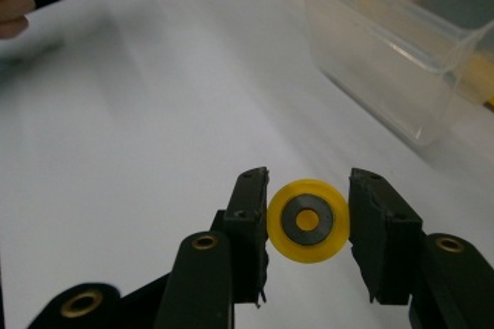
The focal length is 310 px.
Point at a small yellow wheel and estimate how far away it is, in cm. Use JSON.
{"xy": [308, 209], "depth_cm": 8.4}
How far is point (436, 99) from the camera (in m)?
0.148
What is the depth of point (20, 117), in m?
0.286
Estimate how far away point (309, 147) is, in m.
0.224
